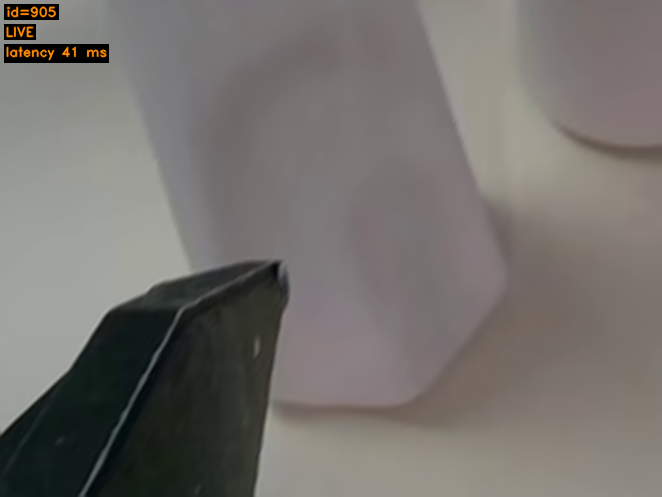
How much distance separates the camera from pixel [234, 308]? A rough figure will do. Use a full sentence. Relative to the camera, pixel [234, 308] sits at a depth of 4 inches.
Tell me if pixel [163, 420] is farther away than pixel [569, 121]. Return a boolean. false
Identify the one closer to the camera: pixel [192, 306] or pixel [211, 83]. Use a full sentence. Looking at pixel [192, 306] and pixel [211, 83], the camera sits closer to pixel [192, 306].
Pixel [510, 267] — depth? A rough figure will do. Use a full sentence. The depth of pixel [510, 267] is 10 inches.
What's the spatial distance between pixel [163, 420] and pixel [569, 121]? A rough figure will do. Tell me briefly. Straight-line distance, pixel [163, 420] to pixel [569, 121]: 9 inches.
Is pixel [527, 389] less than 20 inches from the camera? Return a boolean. true
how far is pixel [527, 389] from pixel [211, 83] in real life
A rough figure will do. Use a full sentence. As the crow flies, pixel [211, 83] to pixel [527, 389] is 5 inches.
